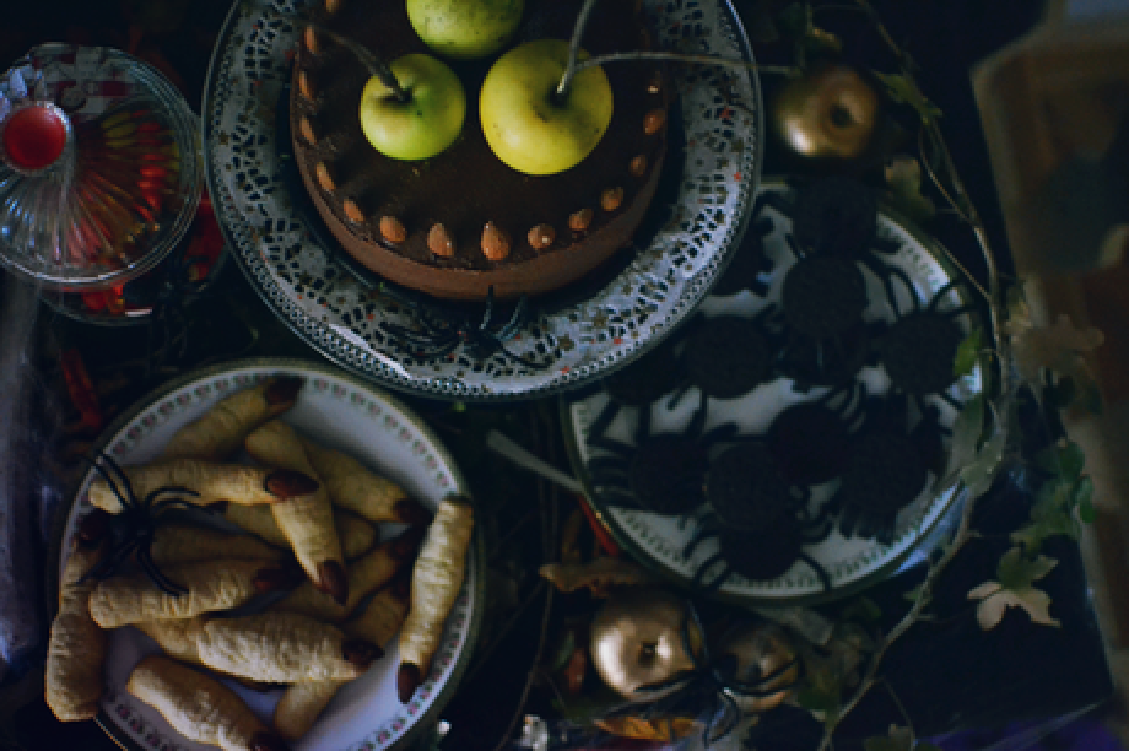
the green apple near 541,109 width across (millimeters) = 57
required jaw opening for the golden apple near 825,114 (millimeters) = 62
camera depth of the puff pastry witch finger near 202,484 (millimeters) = 616
